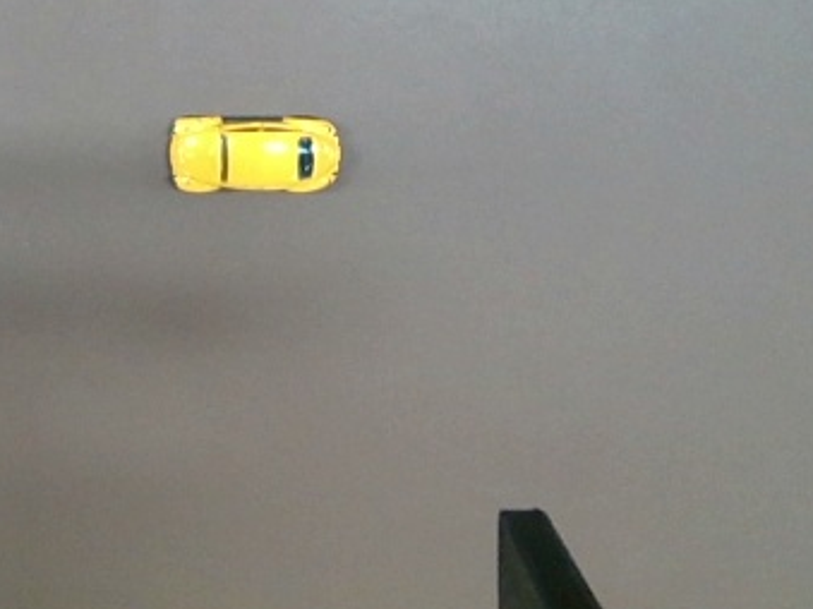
The real width of the yellow beetle car is roughly 4 centimeters.
